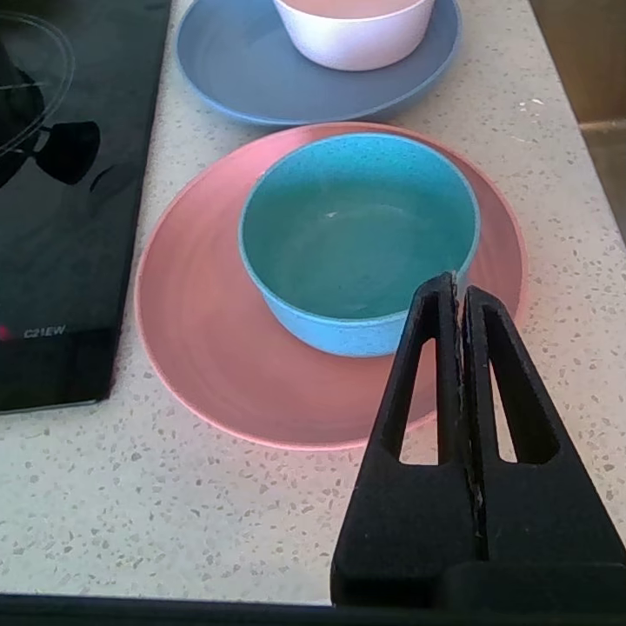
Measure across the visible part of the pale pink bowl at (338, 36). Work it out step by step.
Real size ≈ 9.0 cm
Opposite edges: (289, 36), (424, 36)
Size in the image = 424 - 289 = 135 px
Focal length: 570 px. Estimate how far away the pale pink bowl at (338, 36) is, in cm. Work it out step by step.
Distance from the camera = focal length × real size / size in the image = 570 × 9.0 / 135 = 38.0 cm
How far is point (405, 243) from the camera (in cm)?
30.2
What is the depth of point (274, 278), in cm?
28.1
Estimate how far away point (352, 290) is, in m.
0.294
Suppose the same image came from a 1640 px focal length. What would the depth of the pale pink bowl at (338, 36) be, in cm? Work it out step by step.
Distance from the camera = focal length × real size / size in the image = 1640 × 9.0 / 135 = 109.3 cm
